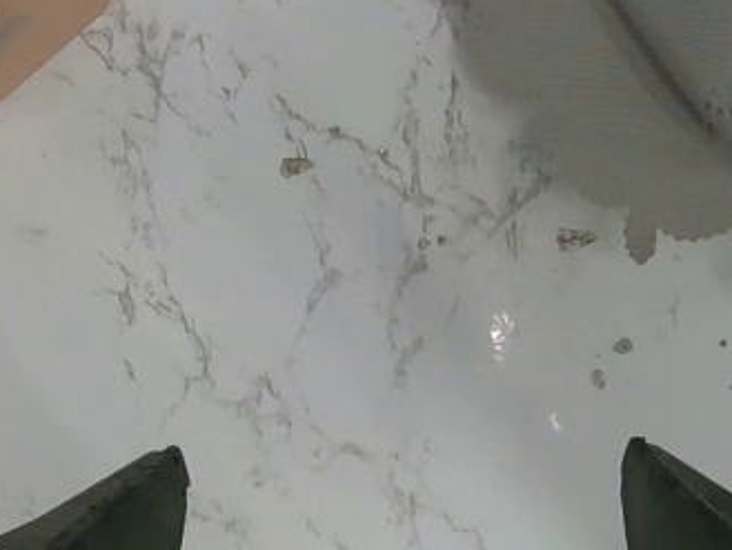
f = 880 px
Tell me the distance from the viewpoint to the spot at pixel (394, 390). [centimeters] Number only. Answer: 26.4
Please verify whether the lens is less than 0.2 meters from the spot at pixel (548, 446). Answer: No
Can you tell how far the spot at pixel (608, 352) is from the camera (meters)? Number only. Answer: 0.246
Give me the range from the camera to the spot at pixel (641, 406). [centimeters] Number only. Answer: 24.5
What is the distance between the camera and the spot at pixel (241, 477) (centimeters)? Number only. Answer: 28.0
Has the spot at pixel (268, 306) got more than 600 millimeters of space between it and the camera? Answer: No
